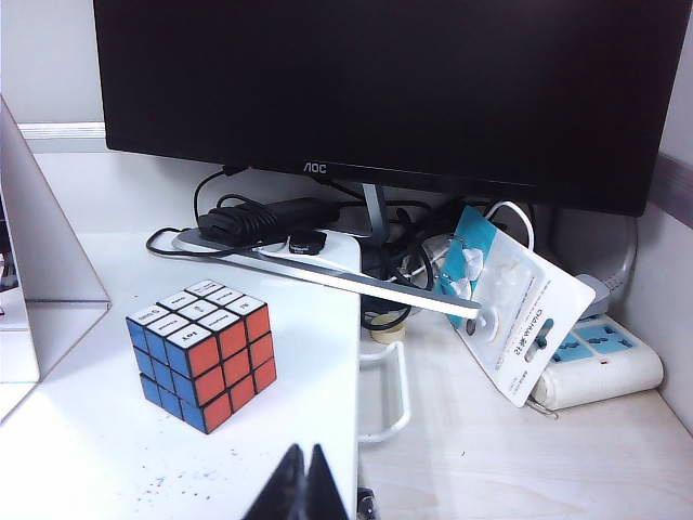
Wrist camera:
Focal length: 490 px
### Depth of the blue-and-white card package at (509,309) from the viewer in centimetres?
39.3 centimeters

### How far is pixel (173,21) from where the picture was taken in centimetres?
47.8 centimeters

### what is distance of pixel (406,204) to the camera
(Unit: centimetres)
61.2 centimeters

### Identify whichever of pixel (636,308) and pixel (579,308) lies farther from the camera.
Pixel (636,308)

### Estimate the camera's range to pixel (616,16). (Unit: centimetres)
32.6 centimeters

